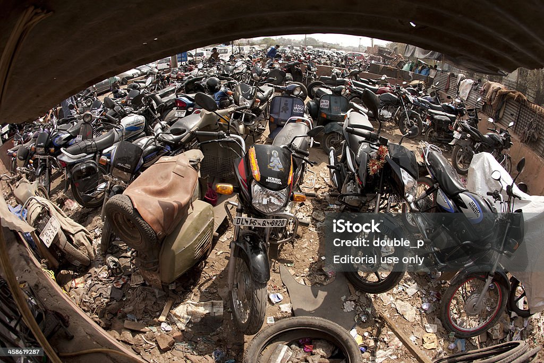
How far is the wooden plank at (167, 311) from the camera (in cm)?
290.2
